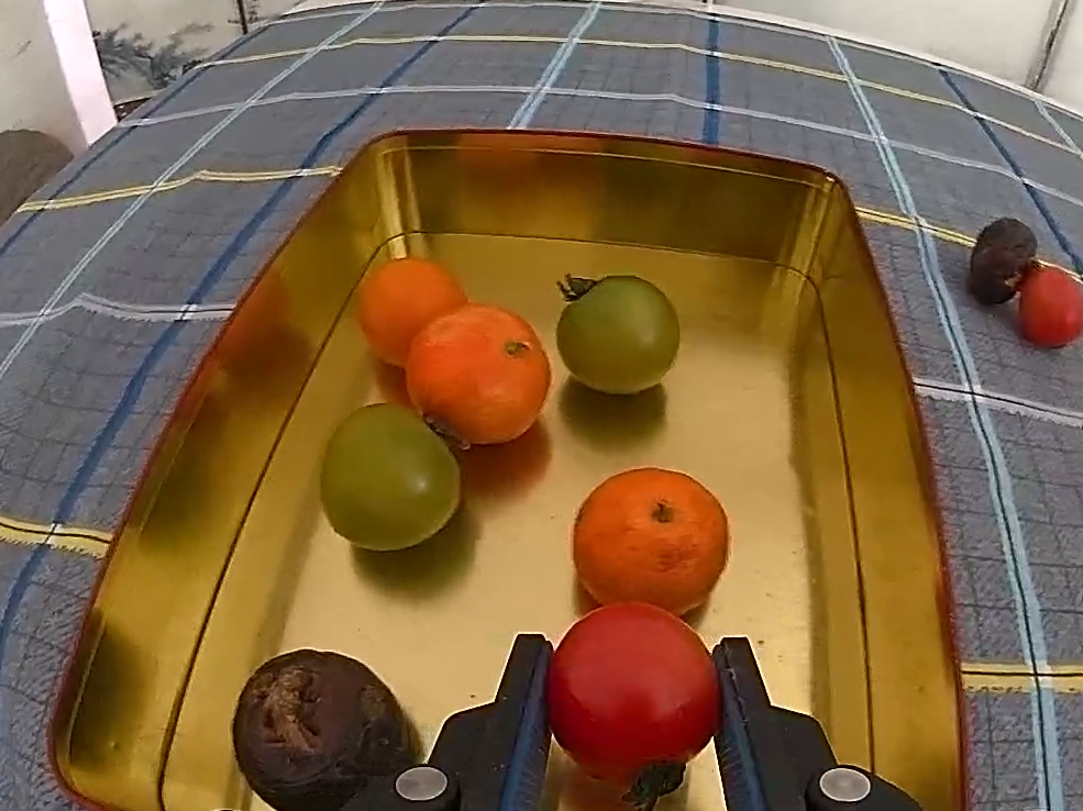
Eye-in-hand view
> If someone who confuses left with right were asked to point at the object on the left here, which would they point at, the round red tomato located at (633, 695) or the dark wrinkled passion fruit located at (323, 731)?
a. the round red tomato
b. the dark wrinkled passion fruit
a
> In normalised coordinates running from -1 at the left edge to +1 at the right edge, is the dark wrinkled passion fruit located at (323, 731)'s horizontal coordinate negative or positive?
a. positive
b. negative
b
